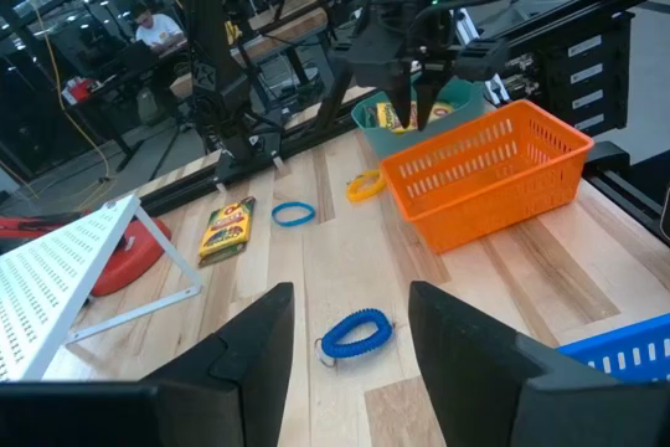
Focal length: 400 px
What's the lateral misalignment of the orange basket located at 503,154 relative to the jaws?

right: 17.7 cm

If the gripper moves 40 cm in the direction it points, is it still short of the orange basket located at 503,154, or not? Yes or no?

no

